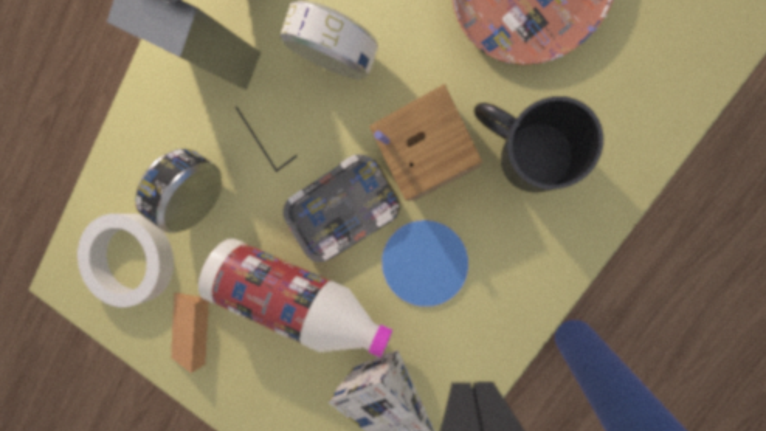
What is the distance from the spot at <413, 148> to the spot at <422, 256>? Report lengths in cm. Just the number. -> 11.4
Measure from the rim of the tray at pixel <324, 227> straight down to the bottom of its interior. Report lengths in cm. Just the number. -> 1.0
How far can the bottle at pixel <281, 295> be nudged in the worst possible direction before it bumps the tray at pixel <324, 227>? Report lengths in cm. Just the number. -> 1.2
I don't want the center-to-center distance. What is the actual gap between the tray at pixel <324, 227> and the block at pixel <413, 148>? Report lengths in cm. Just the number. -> 1.2
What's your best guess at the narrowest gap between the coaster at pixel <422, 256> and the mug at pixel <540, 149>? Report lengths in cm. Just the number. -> 7.3
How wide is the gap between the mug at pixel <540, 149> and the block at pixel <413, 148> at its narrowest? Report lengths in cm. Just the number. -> 1.1
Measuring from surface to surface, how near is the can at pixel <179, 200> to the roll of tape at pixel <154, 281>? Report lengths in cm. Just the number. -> 3.1
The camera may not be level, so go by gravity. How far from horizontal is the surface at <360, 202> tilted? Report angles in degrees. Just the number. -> 0
